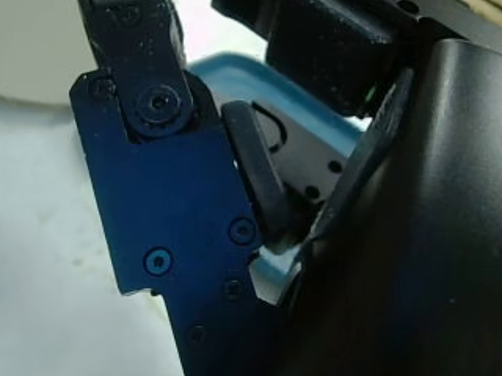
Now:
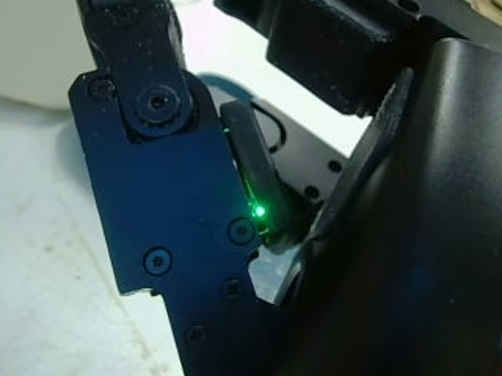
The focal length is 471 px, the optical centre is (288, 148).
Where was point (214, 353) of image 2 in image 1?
on the gripper
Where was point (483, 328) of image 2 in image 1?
on the gripper
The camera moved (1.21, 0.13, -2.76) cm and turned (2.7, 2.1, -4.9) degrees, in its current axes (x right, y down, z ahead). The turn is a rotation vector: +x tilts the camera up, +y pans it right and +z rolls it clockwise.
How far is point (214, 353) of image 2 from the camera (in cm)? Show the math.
Match in image 1: it moves with the camera, so can't triangulate
Depth: about 7.2 cm
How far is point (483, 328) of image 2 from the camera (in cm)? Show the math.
Match in image 1: it moves with the camera, so can't triangulate
Depth: about 5.1 cm
